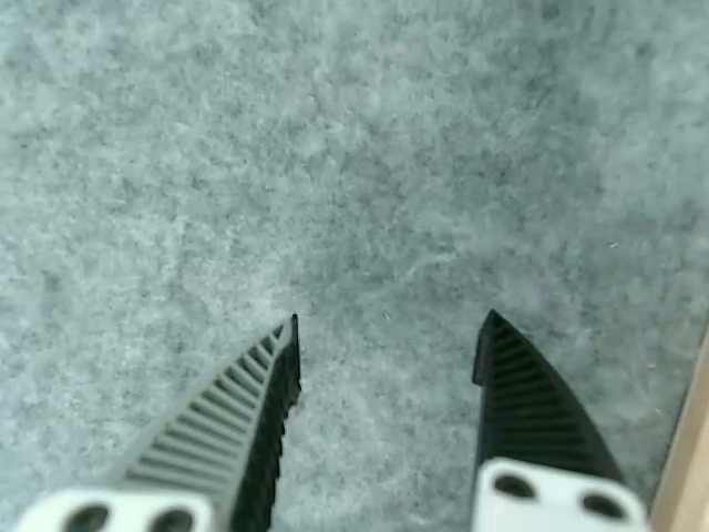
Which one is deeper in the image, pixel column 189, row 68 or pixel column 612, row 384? In terms of distance to the camera, between pixel column 612, row 384 and pixel column 189, row 68 the larger belongs to pixel column 612, row 384.
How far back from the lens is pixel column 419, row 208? Pixel column 419, row 208 has a depth from the camera of 5 inches.
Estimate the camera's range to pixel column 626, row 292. The estimated depth of pixel column 626, row 292 from the camera is 6 inches.
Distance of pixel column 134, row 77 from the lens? Along the camera's viewing axis, pixel column 134, row 77 is 5 inches out.
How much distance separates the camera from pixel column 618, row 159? Measured from the camera, pixel column 618, row 159 is 6 inches away.
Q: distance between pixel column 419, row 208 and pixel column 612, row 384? From pixel column 419, row 208 to pixel column 612, row 384 it is 3 inches.
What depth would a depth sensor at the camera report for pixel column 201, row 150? The distance between the lens and pixel column 201, row 150 is 5 inches.
